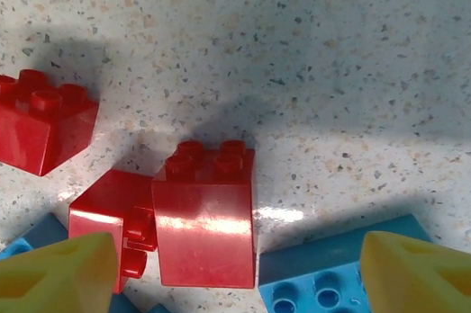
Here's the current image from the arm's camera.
Operator: Is the breadth of the square red lego at (202, 189) smaller than 0.06 meters?
Robot: Yes
Operator: distance camera the light blue lego at (312, 290)
(in m) Just the number.
Robot: 0.127
Operator: Length of the square red lego at (202, 189) (longest side), in m? Just the number.
Robot: 0.048
